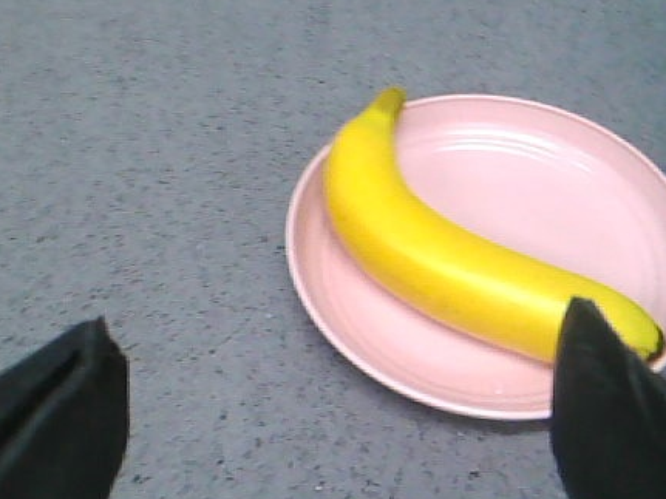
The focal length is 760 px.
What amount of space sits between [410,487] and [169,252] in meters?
0.169

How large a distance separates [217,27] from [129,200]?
161 mm

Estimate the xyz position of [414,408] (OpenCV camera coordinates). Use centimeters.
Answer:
(3.6, 6.9, 33.4)

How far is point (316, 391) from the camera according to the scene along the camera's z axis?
341 mm

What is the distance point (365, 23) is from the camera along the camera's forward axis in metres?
0.513

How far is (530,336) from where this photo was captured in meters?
0.320

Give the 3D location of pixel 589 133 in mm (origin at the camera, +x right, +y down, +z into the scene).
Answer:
(139, -63, 403)

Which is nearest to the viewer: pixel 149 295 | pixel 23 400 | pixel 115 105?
pixel 23 400

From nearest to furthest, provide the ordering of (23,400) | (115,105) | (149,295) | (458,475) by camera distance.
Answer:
(23,400)
(458,475)
(149,295)
(115,105)

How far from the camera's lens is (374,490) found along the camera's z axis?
1.027ft

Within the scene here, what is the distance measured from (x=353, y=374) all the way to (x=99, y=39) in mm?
301

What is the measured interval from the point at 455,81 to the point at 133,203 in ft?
0.692

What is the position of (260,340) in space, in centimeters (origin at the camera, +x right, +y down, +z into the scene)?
(-3.4, 4.3, 35.9)

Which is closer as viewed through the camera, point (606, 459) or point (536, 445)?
point (606, 459)

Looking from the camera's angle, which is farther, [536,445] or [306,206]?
[306,206]

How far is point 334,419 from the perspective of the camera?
33.3 centimetres

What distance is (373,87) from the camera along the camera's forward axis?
470mm

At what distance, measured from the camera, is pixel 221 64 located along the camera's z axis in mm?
487

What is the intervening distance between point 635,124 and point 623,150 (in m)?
0.061

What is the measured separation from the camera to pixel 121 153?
43.7 cm

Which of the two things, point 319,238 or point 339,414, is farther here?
point 319,238

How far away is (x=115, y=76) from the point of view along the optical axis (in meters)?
0.480

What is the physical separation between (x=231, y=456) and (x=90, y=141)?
0.215 meters
